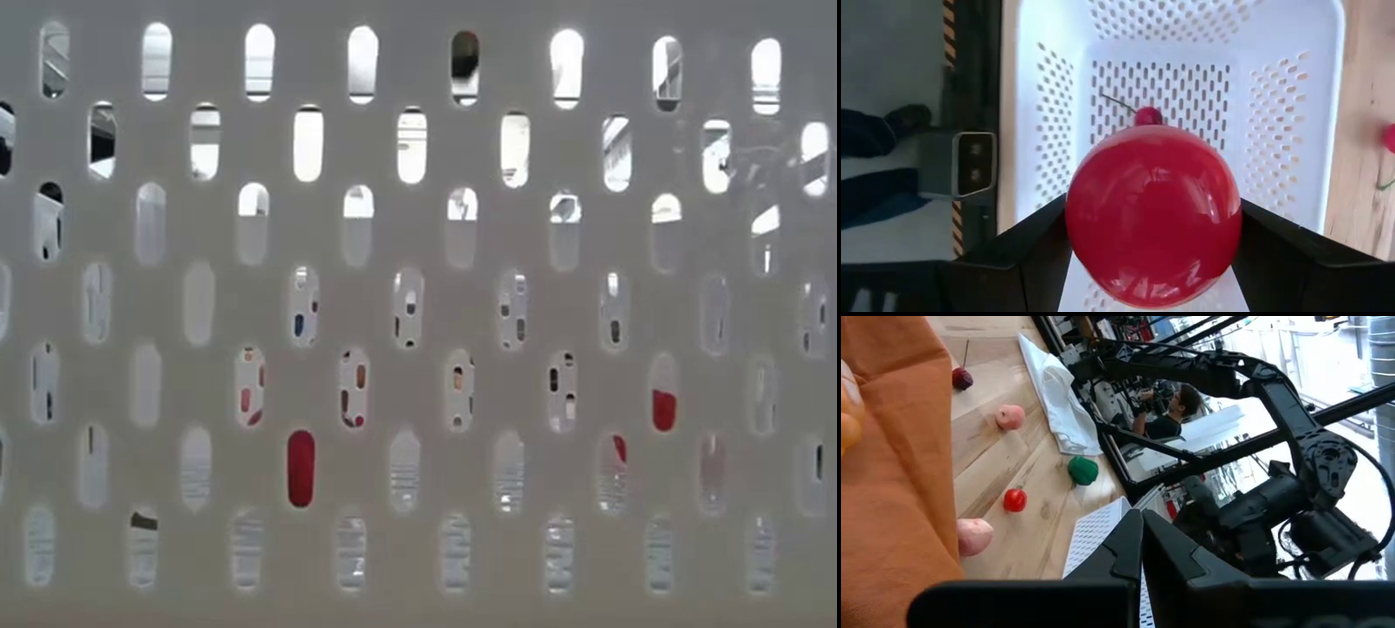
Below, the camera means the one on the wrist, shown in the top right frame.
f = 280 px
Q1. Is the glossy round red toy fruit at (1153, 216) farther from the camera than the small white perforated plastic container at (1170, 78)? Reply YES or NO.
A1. NO

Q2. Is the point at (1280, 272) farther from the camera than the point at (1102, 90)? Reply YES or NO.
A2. NO

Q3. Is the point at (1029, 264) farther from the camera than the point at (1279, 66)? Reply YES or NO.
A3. NO

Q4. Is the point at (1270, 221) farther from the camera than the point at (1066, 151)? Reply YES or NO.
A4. NO

